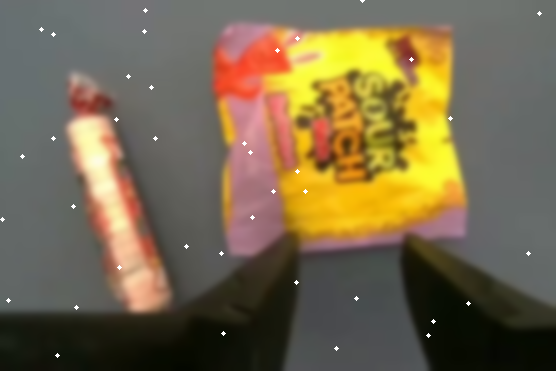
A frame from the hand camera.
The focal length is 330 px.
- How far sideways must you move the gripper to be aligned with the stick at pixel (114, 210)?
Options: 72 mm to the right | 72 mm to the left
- 72 mm to the left
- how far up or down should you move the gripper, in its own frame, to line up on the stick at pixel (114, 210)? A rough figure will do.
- 15 mm up
